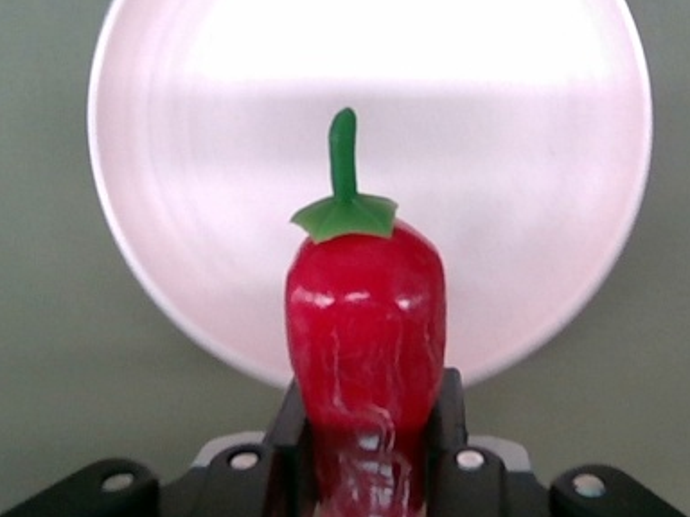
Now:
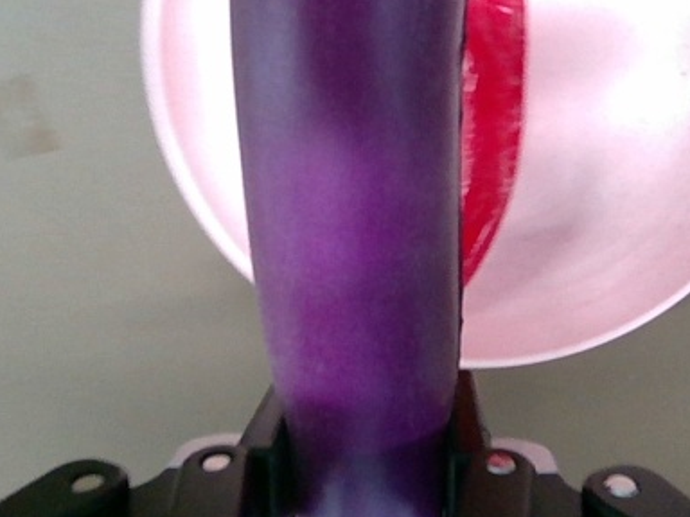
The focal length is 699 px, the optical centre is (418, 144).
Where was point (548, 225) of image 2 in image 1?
hidden
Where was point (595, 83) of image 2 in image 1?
[481, 152]
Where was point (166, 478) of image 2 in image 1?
on the gripper
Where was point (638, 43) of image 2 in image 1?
[518, 124]
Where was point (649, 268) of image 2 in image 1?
[515, 310]
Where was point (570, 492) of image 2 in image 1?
on the gripper
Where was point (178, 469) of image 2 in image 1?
on the gripper
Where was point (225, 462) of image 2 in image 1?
on the gripper
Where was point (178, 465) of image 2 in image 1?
on the gripper
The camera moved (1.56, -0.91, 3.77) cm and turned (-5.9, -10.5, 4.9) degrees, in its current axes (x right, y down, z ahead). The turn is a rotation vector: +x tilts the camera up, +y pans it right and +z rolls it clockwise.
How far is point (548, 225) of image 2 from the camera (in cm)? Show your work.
Match in image 1: hidden, so can't triangulate
Estimated depth: about 23.9 cm
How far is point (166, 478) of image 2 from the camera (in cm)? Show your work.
Match in image 1: it moves with the camera, so can't triangulate
Estimated depth: about 11.9 cm
